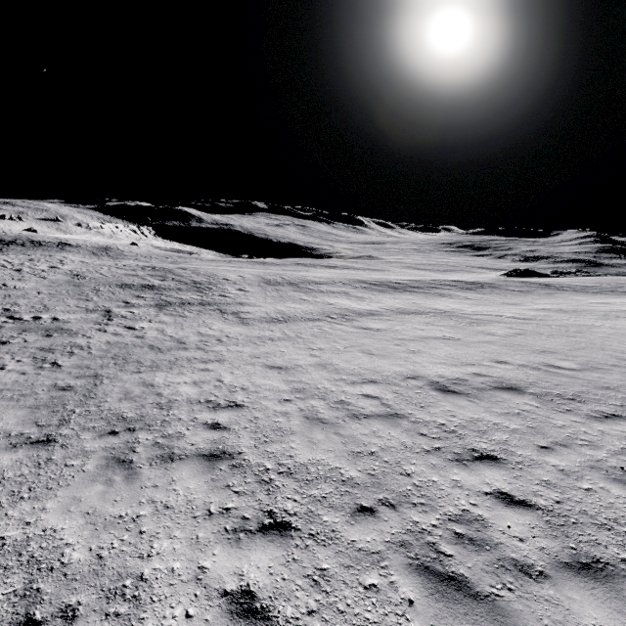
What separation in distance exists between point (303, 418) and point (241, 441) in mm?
1622

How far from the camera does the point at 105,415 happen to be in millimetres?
7996

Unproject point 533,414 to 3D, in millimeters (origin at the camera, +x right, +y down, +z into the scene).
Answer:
(5357, 2459, 7602)

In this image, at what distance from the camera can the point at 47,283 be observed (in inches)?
1016

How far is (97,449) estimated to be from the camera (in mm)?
6531

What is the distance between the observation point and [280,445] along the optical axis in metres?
6.51

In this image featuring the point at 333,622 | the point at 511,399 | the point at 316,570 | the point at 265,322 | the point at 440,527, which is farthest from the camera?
the point at 265,322

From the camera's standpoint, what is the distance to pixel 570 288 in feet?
128

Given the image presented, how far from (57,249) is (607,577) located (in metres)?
90.4

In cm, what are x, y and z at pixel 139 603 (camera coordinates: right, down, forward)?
(-196, 329, 354)

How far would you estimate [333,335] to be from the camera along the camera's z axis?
16.0 m

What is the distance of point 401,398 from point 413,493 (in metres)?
3.62

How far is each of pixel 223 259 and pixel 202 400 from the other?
75.0 metres

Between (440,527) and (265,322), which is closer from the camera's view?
(440,527)

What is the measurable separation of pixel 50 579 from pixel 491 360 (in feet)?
41.7

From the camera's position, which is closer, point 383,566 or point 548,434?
point 383,566

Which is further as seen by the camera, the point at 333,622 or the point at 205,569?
the point at 205,569

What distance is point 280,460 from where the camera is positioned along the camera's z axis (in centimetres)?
603

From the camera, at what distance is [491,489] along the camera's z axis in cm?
517

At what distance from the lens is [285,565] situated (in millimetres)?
3947

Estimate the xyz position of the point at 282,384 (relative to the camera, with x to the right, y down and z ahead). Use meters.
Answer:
(-0.95, 2.23, 9.70)

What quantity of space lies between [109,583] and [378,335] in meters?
13.6

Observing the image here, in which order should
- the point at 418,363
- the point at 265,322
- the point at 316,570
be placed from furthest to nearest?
the point at 265,322, the point at 418,363, the point at 316,570
